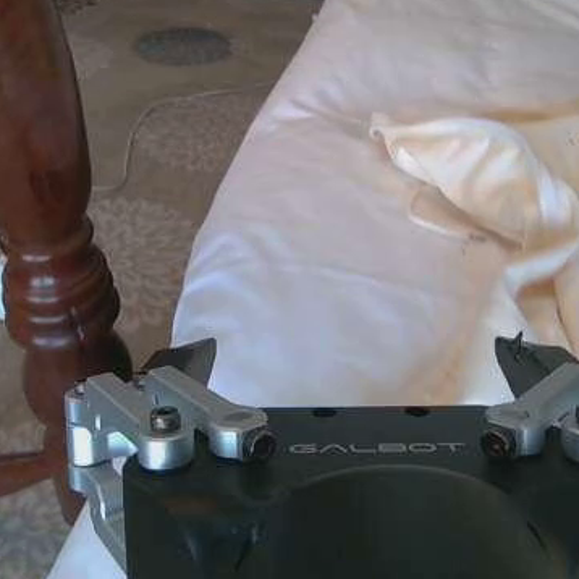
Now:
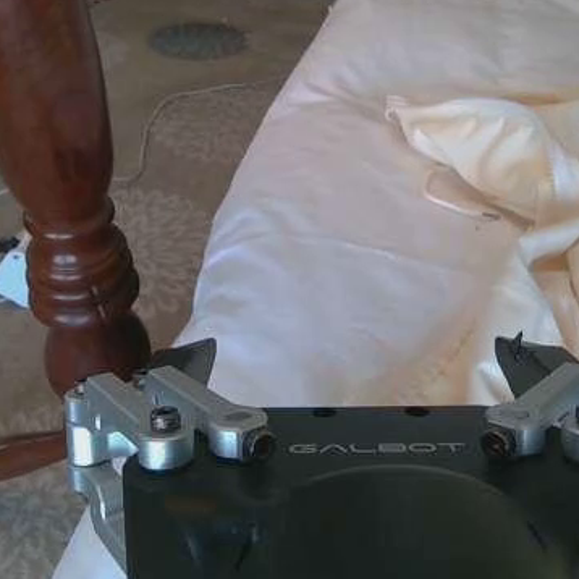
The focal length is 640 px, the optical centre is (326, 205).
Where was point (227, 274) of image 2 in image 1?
[206, 304]
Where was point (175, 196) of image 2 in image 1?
[159, 205]
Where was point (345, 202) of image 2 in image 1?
[328, 226]
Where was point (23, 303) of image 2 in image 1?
[2, 319]
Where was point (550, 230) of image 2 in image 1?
[537, 255]
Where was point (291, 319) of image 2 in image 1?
[272, 353]
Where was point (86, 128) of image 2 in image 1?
[62, 149]
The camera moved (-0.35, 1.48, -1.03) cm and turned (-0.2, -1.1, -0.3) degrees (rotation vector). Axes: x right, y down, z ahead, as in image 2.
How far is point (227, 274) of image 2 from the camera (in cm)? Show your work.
Match in image 1: (206, 304)
Lens distortion: small
Corrected for the turn = (206, 304) rotated by (0.2, 1.1, 0.3) degrees = (218, 301)
Shift in y = 301 − 274 = 27 px
Pixels from centre = 301 − 205 = 96 px
Depth = (focal length × move down − pixels from centre × move ahead) ÷ shift = (640 × 1.48 − 96 × (-1.03)) ÷ 27 = (947.2 − (-98.88)) ÷ 27 = 1046.08 ÷ 27 = 38.7 cm
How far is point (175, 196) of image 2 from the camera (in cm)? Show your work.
Match in image 1: (159, 205)
Lens distortion: small
Corrected for the turn = (159, 205) rotated by (0.2, 1.1, 0.3) degrees = (172, 202)
Shift in y = 202 − 196 = 6 px, too small to triangulate
Depth ≈ 151.3 cm
